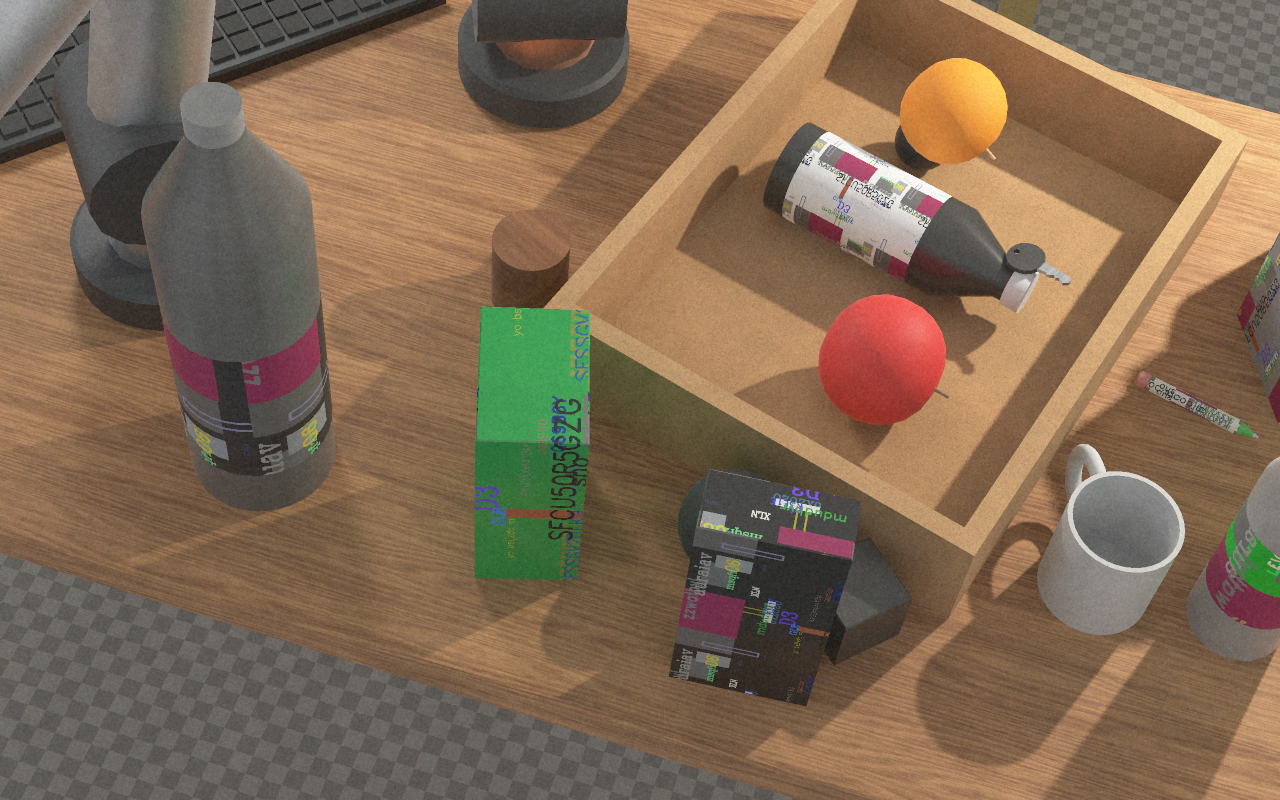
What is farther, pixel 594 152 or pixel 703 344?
pixel 594 152

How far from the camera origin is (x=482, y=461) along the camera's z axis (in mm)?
1088

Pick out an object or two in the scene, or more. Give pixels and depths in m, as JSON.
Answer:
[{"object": "cylinder", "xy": [528, 259], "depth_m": 1.262}, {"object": "bottle", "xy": [241, 307], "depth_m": 1.044}]

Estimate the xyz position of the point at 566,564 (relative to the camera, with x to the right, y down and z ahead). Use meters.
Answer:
(-0.044, 0.097, 1.181)

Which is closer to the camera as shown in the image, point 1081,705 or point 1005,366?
point 1081,705

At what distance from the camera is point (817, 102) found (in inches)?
56.36

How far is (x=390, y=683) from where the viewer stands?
7.128 feet

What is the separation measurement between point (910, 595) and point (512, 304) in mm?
316

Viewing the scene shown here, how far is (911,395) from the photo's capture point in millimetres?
1223

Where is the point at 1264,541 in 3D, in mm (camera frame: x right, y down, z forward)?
(347, 79, 1108)

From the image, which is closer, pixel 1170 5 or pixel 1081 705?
pixel 1081 705

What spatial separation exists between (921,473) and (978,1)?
173.2 cm

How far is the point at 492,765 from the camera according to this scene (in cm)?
212.7

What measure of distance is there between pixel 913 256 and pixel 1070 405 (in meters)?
0.156

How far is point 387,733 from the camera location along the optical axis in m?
2.139

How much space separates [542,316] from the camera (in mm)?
1121

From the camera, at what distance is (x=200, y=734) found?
2.123 metres

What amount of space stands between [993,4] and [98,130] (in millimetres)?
1913
